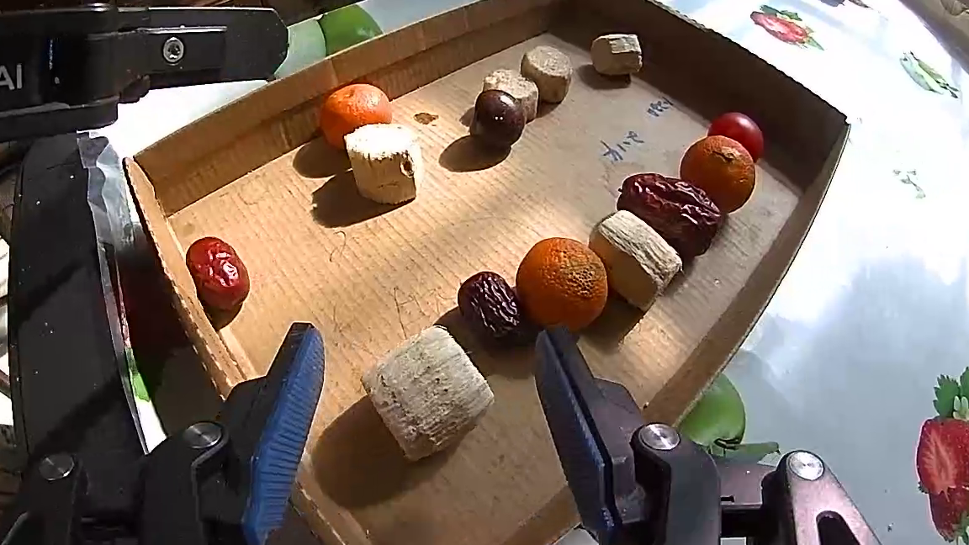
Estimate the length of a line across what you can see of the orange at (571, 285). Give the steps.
Actual size ≈ 3.1 cm
Edge pixels: (516, 274), (607, 292)
Size in the image = √((607 - 516)² + (292 - 274)²) = 93 px
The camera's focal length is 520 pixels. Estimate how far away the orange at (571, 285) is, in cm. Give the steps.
Distance = focal length × actual size / size in the image = 520 × 3.1 / 93 = 17.3 cm
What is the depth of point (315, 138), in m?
0.254
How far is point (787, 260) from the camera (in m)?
0.153
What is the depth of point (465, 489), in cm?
14.1
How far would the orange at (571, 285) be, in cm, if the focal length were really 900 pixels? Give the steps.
Distance = focal length × actual size / size in the image = 900 × 3.1 / 93 = 30.0 cm
